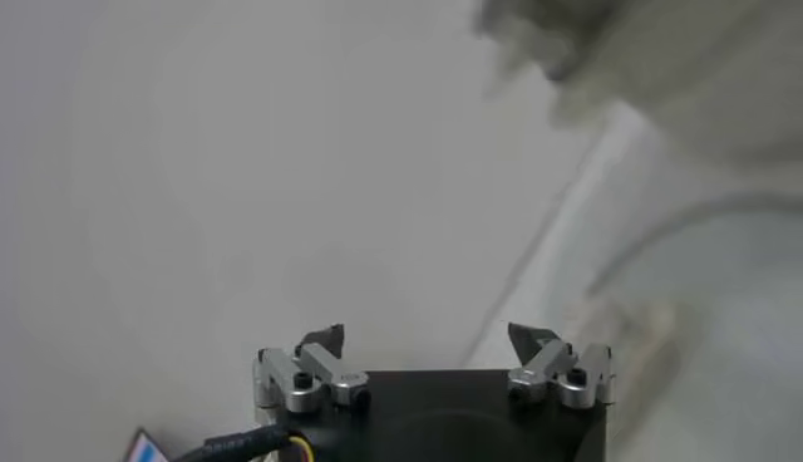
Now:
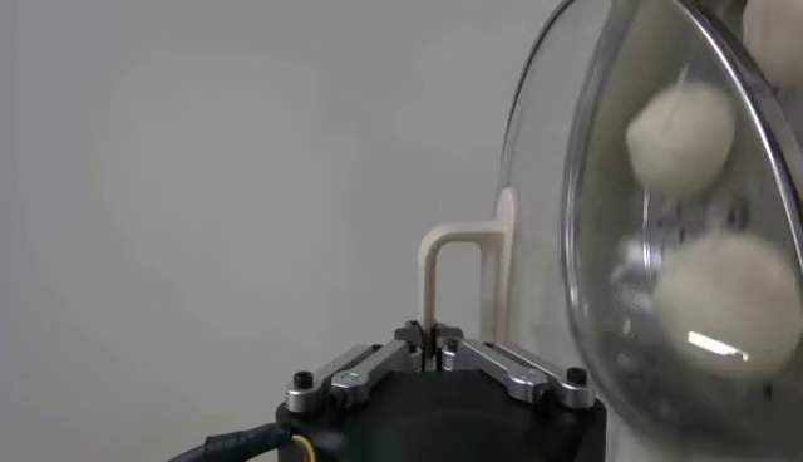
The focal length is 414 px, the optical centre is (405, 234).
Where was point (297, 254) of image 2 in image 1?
[275, 33]
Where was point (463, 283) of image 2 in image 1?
[411, 112]
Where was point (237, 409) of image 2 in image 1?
[170, 165]
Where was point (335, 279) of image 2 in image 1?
[301, 68]
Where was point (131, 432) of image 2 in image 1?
[65, 153]
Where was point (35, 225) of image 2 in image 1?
out of view
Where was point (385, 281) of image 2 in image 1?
[344, 86]
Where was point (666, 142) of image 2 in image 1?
out of view
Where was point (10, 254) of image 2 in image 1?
out of view
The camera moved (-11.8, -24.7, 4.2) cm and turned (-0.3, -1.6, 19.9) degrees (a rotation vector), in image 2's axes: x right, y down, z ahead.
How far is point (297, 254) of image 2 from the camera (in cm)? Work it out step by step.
In image 1: (275, 33)
Lens distortion: small
With the camera's turn undone = (275, 33) rotated by (0.3, 1.6, -19.9) degrees = (227, 86)
Shift in y = 86 - 254 = -168 px
Pixels from centre = 86 - 234 = -148 px
Depth = (focal length * move down - pixels from centre * move ahead) / shift = (414 * (-24.7) - (-148) * 4.2) / (-168) = (-10225.8 - (-621.6)) / (-168) = -9604.2 / (-168) = 57.2 cm
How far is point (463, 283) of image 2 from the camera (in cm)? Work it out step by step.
In image 1: (411, 112)
Lens distortion: small
With the camera's turn undone = (411, 112) rotated by (0.3, 1.6, -19.9) degrees = (380, 113)
Shift in y = 113 - 283 = -170 px
Pixels from centre = 113 - 234 = -121 px
Depth = (focal length * move down - pixels from centre * move ahead) / shift = (414 * (-24.7) - (-121) * 4.2) / (-170) = (-10225.8 - (-508.2)) / (-170) = -9717.6 / (-170) = 57.2 cm
